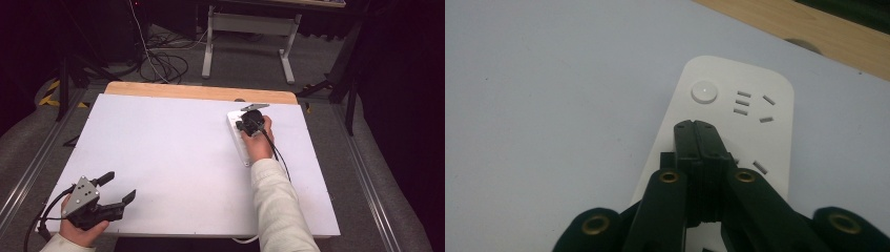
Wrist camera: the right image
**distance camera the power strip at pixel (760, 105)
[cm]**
Maybe 12.4 cm.

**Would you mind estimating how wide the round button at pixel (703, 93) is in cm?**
I'd say 1.5 cm.

